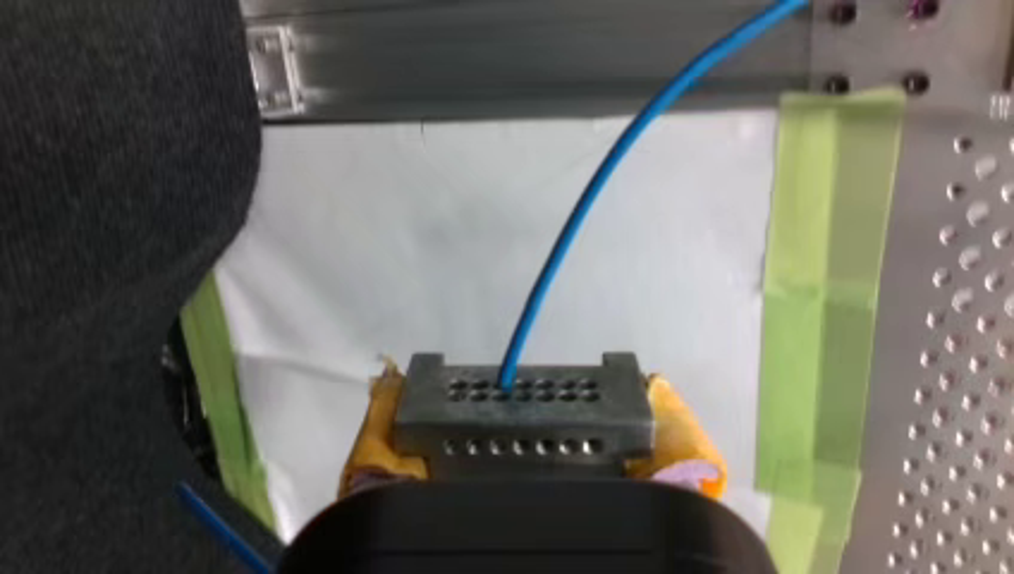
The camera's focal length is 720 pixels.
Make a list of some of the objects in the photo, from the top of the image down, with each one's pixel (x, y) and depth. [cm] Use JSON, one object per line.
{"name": "perforated metal plate", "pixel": [953, 53], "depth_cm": 29.0}
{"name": "green tape strip", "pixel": [835, 156], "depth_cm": 32.1}
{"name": "white paper sheet", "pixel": [359, 242], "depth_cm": 45.3}
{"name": "green tape strip", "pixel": [204, 324], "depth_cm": 53.9}
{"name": "perforated metal plate", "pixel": [938, 450], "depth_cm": 35.3}
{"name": "green tape strip", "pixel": [792, 527], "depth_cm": 39.7}

